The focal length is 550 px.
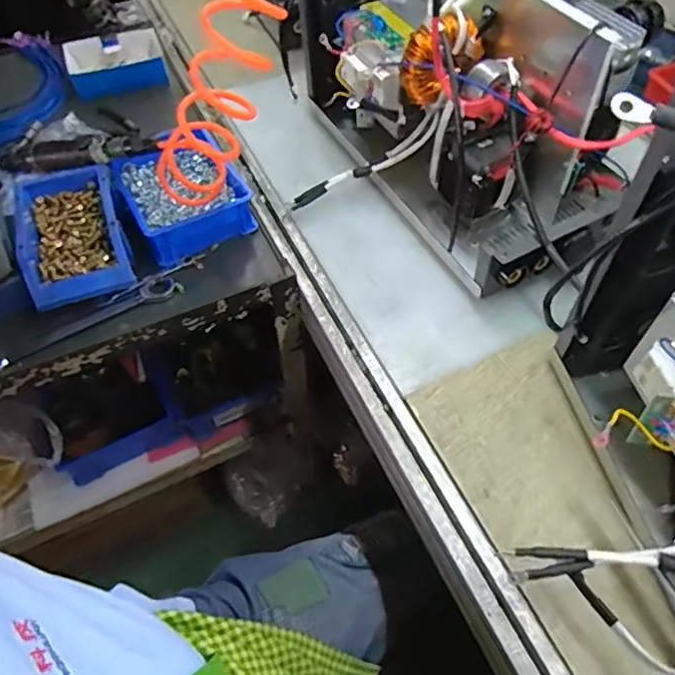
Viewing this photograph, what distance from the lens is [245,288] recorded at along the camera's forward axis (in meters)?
0.713

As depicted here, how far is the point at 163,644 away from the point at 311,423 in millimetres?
910

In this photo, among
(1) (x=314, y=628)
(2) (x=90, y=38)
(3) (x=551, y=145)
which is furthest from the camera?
(2) (x=90, y=38)

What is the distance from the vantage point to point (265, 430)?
3.463ft

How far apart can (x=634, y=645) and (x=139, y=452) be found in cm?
82.2

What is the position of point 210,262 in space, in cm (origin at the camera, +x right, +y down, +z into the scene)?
(-16.9, -10.2, 75.1)

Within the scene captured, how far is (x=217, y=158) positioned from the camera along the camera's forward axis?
2.108ft

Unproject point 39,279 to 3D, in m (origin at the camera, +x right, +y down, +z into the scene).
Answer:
(-0.359, -0.072, 0.689)

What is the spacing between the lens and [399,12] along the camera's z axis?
32.51 inches

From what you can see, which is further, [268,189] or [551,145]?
[268,189]

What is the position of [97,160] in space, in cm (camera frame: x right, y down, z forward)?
(-32.4, -24.2, 75.7)

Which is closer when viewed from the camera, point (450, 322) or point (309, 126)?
point (450, 322)

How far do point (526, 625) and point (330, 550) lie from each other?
0.274 m

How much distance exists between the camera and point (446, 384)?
0.643 metres

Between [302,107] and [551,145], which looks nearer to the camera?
[551,145]

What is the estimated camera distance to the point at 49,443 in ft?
2.974

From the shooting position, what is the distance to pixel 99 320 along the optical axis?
0.703 meters

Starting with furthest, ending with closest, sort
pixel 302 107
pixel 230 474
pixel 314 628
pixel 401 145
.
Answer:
pixel 230 474, pixel 302 107, pixel 401 145, pixel 314 628

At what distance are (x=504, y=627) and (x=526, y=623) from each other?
2.4cm

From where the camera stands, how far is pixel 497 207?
29.73 inches

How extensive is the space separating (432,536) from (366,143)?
665 millimetres

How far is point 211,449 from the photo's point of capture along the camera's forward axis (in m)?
1.050

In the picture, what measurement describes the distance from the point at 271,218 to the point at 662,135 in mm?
535
